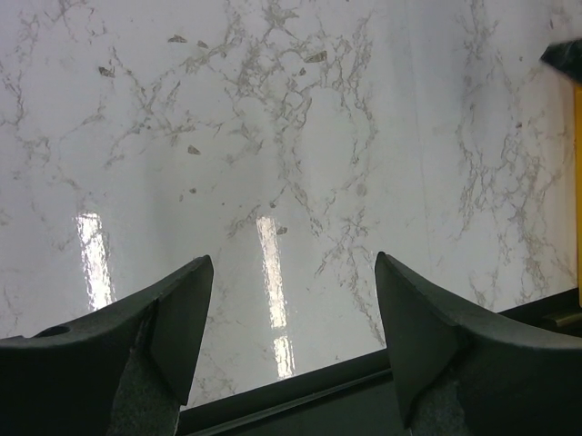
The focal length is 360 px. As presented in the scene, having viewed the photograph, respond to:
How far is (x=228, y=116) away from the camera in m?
0.307

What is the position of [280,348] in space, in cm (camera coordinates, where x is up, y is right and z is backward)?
(-11.9, -1.5, -32.9)

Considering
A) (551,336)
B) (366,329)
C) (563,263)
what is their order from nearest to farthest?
(551,336), (366,329), (563,263)

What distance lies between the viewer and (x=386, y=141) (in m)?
0.368

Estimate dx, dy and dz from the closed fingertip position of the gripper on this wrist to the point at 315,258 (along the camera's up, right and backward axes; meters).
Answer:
(-0.018, 0.020, -0.191)

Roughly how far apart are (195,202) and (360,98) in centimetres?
19.1

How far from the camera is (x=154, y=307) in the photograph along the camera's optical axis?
91mm

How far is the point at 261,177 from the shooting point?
0.319 metres

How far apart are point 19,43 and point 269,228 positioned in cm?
23.0

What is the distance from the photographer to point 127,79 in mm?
277

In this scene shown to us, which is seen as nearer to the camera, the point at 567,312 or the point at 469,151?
the point at 469,151

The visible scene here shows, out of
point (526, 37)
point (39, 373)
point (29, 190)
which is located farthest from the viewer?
point (526, 37)

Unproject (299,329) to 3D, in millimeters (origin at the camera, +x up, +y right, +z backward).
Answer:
(-104, 3, -336)

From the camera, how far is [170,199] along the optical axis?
291 millimetres

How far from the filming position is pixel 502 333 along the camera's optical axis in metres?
0.069

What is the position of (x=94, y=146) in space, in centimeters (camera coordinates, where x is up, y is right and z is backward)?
(5.5, -15.4, -26.9)

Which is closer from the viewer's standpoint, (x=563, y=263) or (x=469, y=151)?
(x=469, y=151)

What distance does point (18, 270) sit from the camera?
253 mm

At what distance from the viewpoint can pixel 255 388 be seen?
0.321m

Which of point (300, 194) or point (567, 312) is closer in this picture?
point (300, 194)

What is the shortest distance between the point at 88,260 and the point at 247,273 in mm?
125

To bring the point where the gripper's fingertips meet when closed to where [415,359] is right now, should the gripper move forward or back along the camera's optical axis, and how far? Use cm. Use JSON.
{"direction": "back", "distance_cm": 4.9}

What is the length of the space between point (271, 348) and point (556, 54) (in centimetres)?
32.7

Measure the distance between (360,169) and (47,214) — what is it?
26.9cm

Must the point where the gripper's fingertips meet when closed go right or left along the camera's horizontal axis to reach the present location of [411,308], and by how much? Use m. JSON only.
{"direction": "right", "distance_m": 0.035}

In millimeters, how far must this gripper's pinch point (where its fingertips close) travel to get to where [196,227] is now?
171

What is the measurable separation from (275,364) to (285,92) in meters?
0.251
